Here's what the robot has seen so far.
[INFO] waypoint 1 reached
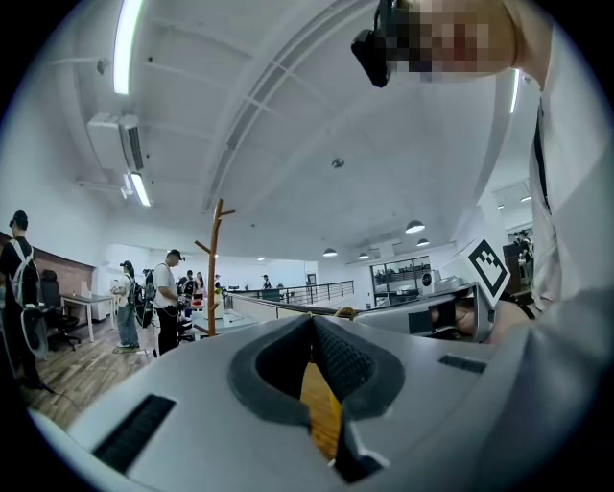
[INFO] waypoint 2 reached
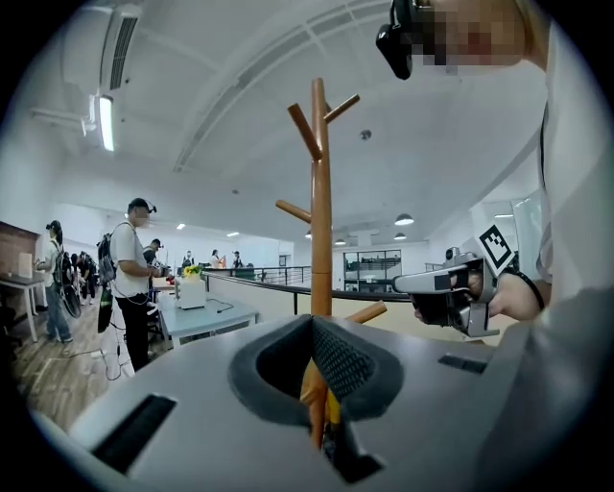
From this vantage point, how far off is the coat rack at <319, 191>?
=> 0.22 m
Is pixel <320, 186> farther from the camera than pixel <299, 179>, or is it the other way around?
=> pixel <299, 179>
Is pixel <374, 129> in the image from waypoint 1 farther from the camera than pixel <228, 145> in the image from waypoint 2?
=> no
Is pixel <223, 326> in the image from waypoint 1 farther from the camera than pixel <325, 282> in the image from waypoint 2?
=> yes
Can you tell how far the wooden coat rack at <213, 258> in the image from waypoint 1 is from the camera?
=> 0.64 m
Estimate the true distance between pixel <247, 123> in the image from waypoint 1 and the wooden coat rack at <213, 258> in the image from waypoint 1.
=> 2.24 m
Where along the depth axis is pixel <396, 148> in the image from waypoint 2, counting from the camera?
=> 2.45 m
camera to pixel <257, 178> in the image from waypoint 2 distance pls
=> 3.68 m
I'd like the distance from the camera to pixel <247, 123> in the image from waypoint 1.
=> 1.72 m
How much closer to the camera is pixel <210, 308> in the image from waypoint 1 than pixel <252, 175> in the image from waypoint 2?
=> 2.96 m
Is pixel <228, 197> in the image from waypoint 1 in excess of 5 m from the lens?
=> no
